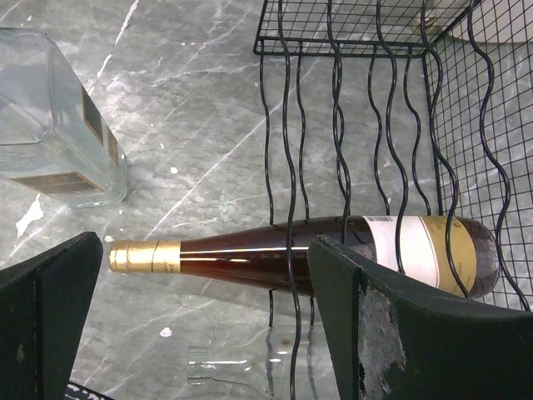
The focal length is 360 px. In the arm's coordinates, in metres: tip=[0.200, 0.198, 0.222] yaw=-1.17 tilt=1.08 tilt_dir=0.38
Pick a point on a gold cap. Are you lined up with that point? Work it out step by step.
Gold cap: at (151, 256)
Spot straight below the gripper: (206, 259)
Gap right in the picture ≈ -0.047 m
Gap up in the picture ≈ 0.002 m
Picture right, in the arm's axes = (cos(yaw), sin(yaw)) = (cos(-1.17), sin(-1.17)) = (0.390, -0.921)
Picture up, in the arm's axes = (-sin(yaw), cos(yaw)) = (0.921, 0.390)
Move = gap right * picture right + gap up * picture up = -0.047 * (0.390, -0.921) + 0.002 * (0.921, 0.390) = (-0.016, 0.044) m
Target = tip + move = (0.200, 0.198) + (-0.016, 0.044) = (0.184, 0.242) m
Length of the move = sqrt((-0.016)^2 + 0.044^2) = 0.047 m
Lined up (within 0.02 m)? 0.047 >= 0.02, so no
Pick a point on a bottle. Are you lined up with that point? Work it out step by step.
Bottle: at (26, 131)
Spot straight below the gripper: (206, 259)
Gap right in the picture ≈ -0.089 m
Gap up in the picture ≈ 0.057 m
Picture right, in the arm's axes = (cos(yaw), sin(yaw)) = (cos(-1.17), sin(-1.17)) = (0.390, -0.921)
Picture up, in the arm's axes = (-sin(yaw), cos(yaw)) = (0.921, 0.390)
Move = gap right * picture right + gap up * picture up = -0.089 * (0.390, -0.921) + 0.057 * (0.921, 0.390) = (0.018, 0.104) m
Target = tip + move = (0.200, 0.198) + (0.018, 0.104) = (0.218, 0.302) m
Length of the move = sqrt(0.018^2 + 0.104^2) = 0.106 m
Lined up (within 0.02 m)? 0.106 >= 0.02, so no
